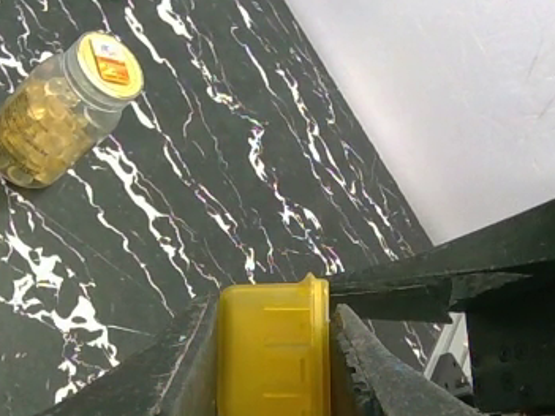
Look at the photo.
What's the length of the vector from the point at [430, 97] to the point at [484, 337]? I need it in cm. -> 57
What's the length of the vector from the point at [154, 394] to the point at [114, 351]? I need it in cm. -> 29
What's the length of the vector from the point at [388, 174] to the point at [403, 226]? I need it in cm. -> 7
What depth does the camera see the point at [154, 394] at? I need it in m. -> 0.09
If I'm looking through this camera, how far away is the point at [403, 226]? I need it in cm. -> 73
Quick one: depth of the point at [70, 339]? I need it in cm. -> 34
